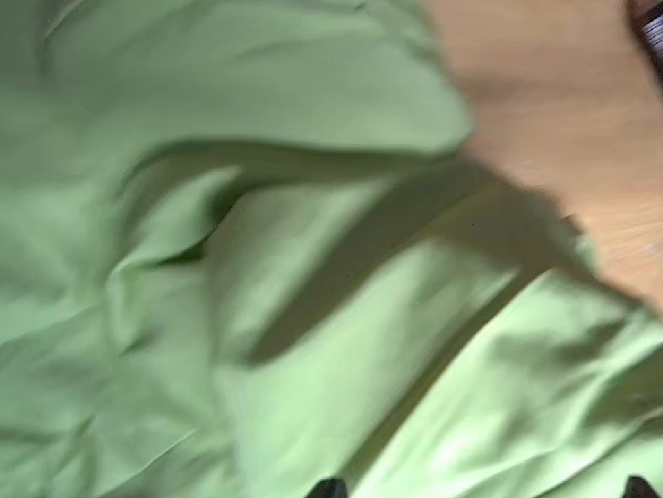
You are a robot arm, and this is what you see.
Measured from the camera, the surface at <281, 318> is 0.196 metres away.
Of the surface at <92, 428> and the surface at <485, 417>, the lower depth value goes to the surface at <485, 417>.
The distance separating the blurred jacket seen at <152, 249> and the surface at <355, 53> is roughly 0.132 metres.
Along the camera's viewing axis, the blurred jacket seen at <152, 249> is 0.250 metres out.
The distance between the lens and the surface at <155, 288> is 0.259 metres.
